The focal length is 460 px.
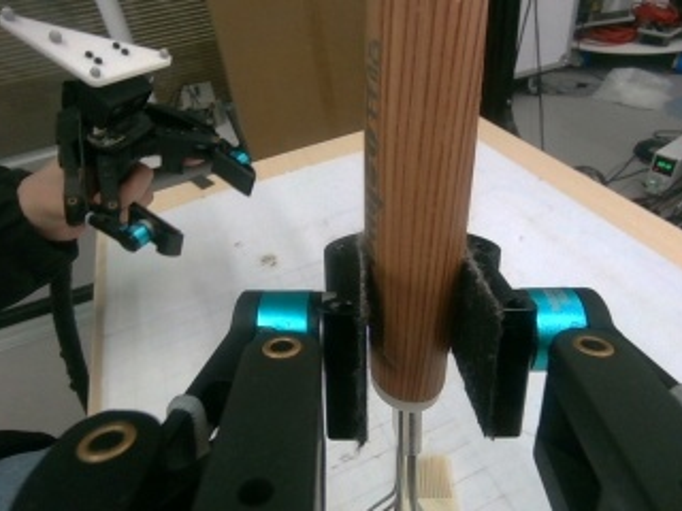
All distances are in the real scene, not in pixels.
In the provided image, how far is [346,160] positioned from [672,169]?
1326 millimetres

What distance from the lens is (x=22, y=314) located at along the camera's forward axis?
1.448 meters

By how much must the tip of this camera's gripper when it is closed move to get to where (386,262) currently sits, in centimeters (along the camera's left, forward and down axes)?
(0.5, -2.5, -0.5)

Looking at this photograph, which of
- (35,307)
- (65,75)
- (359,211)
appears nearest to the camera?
(359,211)

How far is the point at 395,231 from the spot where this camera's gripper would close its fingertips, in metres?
0.030

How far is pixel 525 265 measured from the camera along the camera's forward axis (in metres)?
0.436

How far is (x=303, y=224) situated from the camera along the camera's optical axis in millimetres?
540

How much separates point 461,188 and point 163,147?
32.9 cm

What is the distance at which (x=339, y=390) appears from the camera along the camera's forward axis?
8.0 cm

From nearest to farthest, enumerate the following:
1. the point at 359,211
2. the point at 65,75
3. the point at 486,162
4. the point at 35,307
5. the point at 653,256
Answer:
the point at 653,256
the point at 359,211
the point at 486,162
the point at 35,307
the point at 65,75

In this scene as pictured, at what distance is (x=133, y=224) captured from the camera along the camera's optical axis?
307 millimetres

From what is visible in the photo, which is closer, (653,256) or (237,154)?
(237,154)

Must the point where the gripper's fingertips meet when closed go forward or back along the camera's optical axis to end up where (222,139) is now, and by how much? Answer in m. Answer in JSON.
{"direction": "forward", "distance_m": 0.271}

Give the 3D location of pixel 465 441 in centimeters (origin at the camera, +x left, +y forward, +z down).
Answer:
(-8.5, 31.0, 12.6)

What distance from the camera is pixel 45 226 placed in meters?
0.376

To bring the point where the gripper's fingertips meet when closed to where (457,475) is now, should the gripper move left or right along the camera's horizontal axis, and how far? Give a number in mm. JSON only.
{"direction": "right", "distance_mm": 61}

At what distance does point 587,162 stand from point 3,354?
206.8cm

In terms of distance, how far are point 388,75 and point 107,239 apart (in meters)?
0.581

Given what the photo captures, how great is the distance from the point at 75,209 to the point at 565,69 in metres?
2.815

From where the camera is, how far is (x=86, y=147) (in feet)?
1.066

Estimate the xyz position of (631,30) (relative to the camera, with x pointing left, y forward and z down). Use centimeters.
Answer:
(-153.3, 235.5, -118.7)

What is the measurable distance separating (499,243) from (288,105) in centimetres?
163.1

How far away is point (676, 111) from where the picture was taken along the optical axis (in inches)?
78.00

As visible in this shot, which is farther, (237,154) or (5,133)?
(5,133)

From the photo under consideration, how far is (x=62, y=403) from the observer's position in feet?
3.899

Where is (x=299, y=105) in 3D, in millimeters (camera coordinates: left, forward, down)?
(172, 1940, -628)
